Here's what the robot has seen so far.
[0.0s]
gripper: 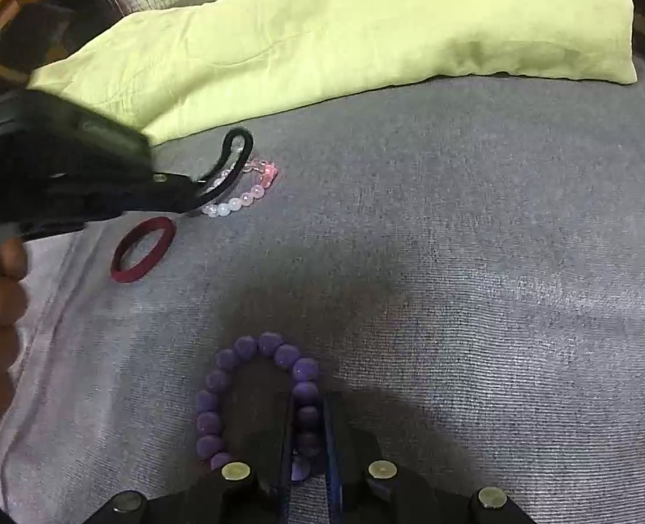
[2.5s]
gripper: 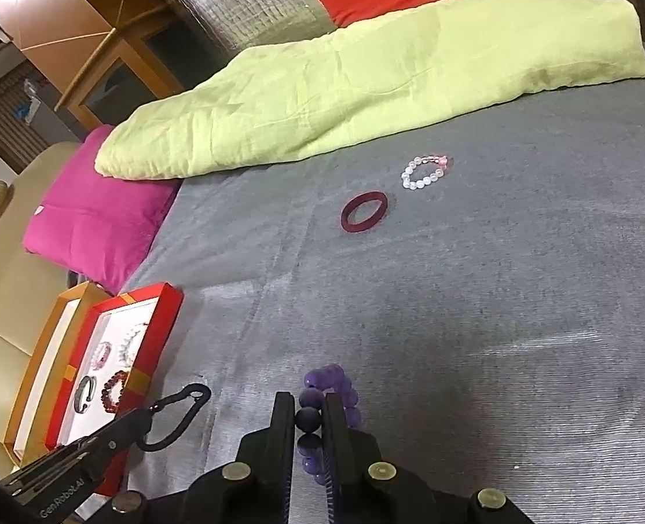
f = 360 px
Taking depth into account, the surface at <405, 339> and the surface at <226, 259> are 0.265 m apart.
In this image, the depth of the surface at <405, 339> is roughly 0.235 m.
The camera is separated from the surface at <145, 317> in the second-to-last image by 0.172 m.
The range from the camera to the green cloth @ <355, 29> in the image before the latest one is 0.251 m.
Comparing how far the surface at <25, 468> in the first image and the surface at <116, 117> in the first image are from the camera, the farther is the surface at <116, 117> in the first image.
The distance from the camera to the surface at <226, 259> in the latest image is 0.426 m.
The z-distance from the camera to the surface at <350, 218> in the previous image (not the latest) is 0.174 m.
